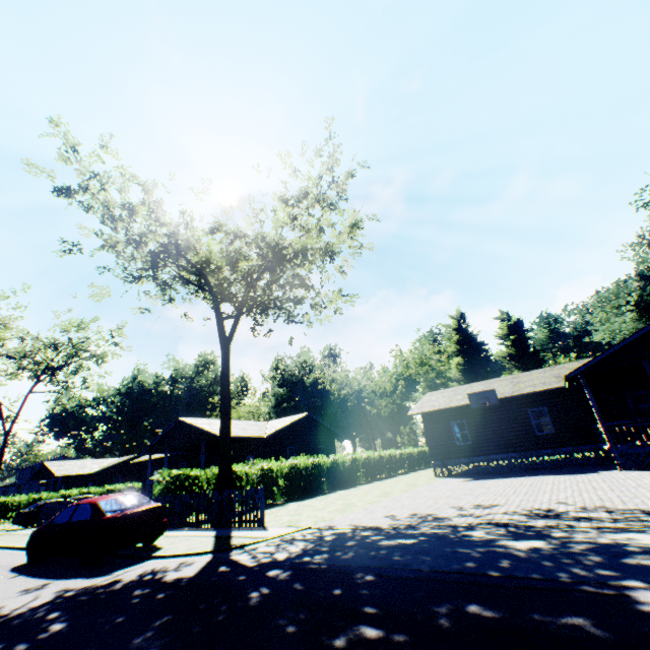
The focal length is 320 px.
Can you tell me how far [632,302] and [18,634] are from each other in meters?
40.3

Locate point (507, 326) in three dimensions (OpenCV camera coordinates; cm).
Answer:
(3225, 27, 5750)

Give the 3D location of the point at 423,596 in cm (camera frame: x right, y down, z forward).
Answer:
(132, 365, 436)

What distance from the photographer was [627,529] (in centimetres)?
618

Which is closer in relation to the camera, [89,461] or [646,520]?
[646,520]

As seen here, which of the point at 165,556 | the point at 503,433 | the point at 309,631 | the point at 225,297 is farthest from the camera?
the point at 503,433

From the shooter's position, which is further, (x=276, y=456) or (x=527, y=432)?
(x=276, y=456)

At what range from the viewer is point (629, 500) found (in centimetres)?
868

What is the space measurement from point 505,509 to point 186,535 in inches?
401

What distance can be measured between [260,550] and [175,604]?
10.0 feet

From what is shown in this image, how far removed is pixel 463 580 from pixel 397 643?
6.20 feet

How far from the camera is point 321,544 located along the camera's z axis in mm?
7641

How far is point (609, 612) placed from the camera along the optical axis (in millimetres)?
3416

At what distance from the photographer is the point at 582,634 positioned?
123 inches

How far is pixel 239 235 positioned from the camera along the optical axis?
20.8 m

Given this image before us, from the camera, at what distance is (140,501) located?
1010cm

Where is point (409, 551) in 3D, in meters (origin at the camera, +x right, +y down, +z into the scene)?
(1.62, 4.35, 6.22)

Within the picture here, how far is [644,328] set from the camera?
1484 centimetres

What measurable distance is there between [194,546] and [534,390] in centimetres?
2018

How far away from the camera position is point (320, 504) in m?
16.0

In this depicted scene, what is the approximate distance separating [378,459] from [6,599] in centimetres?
2804

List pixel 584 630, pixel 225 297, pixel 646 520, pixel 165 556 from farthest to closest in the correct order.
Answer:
pixel 225 297, pixel 165 556, pixel 646 520, pixel 584 630

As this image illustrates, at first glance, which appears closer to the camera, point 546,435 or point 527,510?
point 527,510
